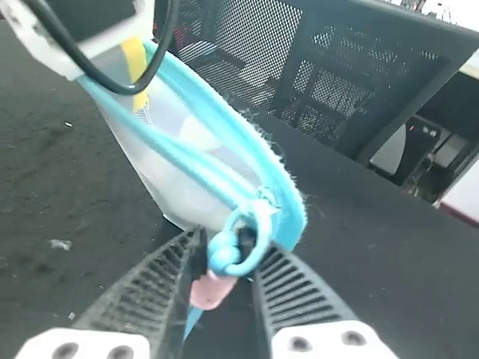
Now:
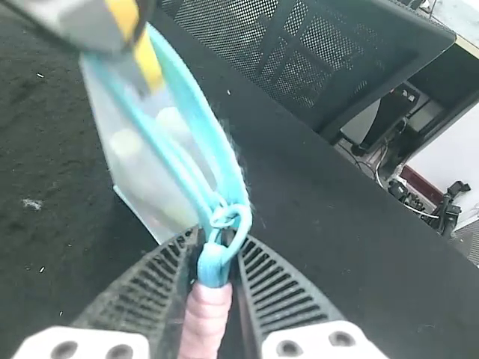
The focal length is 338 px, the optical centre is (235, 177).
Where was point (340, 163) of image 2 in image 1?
[383, 184]
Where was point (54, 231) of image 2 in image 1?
[83, 272]
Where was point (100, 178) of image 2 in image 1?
[131, 214]
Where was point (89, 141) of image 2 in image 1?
[118, 180]
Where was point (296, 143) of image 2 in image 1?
[331, 168]
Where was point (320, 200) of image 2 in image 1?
[369, 223]
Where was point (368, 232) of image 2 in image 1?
[431, 253]
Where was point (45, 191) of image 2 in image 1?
[73, 231]
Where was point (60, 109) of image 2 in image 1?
[88, 153]
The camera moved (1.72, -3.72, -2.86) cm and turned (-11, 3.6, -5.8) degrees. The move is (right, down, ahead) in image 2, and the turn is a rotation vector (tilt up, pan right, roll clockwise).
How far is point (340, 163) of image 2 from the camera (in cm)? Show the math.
Match in image 1: (383, 184)
Lens distortion: small
Corrected for the turn = (383, 184) rotated by (11, -3.6, 5.8) degrees = (362, 133)
Shift in y = 133 - 163 = -30 px
Pixels from centre = 133 - 177 = -44 px
Depth = (focal length * move down - pixels from centre * move ahead) / shift = (338 * (-3.72) - (-44) * (-2.86)) / (-30) = (-1257.36 - 125.84) / (-30) = -1383.2 / (-30) = 46.1 cm
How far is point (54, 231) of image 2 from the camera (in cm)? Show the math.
Match in image 1: (83, 272)
Lens distortion: small
Corrected for the turn = (83, 272) rotated by (11, -3.6, 5.8) degrees = (56, 190)
Shift in y = 190 - 231 = -41 px
Pixels from centre = 190 - 177 = 13 px
Depth = (focal length * move down - pixels from centre * move ahead) / shift = (338 * (-3.72) - 13 * (-2.86)) / (-41) = (-1257.36 - (-37.18)) / (-41) = -1220.18 / (-41) = 29.8 cm
